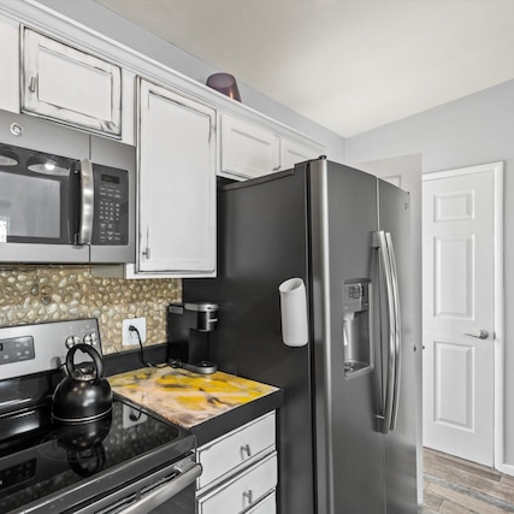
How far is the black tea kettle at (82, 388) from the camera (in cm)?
118.2
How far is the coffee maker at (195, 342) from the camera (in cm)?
171.6
